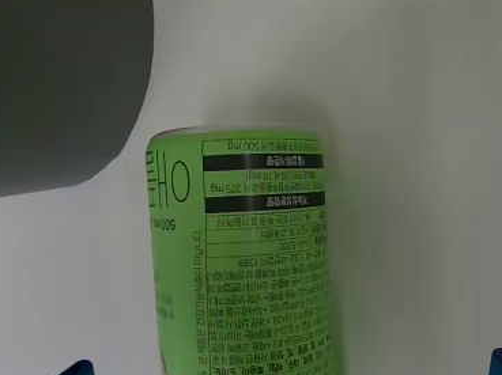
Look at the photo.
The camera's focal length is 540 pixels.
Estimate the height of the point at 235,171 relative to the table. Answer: 5.8 centimeters
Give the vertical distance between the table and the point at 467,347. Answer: 0.0 centimeters
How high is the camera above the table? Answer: 18.8 centimeters
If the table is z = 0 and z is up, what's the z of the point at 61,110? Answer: 4.4 centimeters
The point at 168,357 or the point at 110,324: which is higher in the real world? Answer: The point at 168,357
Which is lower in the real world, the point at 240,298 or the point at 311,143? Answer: The point at 311,143
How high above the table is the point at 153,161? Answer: 6.2 centimeters
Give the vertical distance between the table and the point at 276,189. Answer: 4.8 centimeters
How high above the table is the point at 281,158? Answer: 4.6 centimeters
